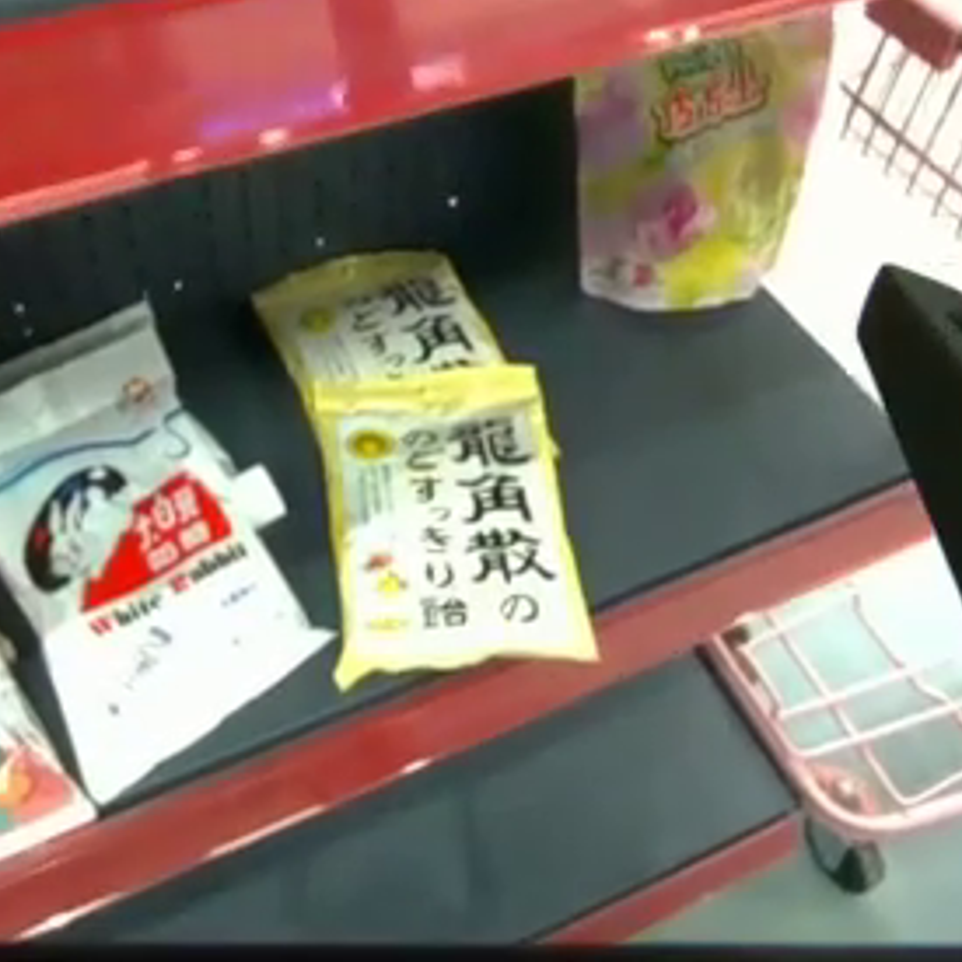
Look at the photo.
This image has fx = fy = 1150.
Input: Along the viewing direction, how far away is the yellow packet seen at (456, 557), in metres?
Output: Approximately 0.595 metres.
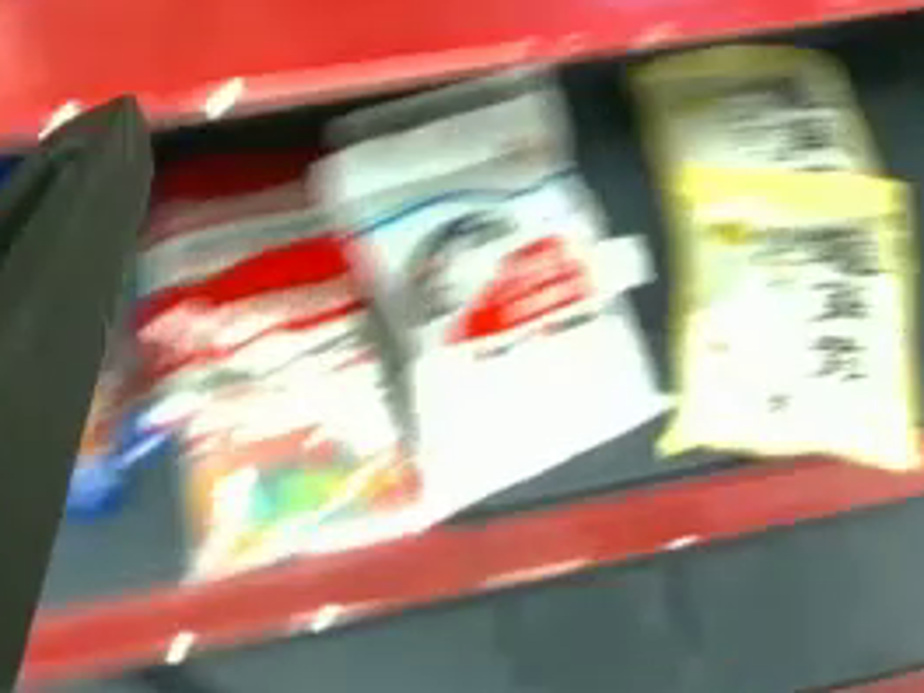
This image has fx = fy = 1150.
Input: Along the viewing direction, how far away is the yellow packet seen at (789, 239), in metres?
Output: Approximately 0.681 metres.
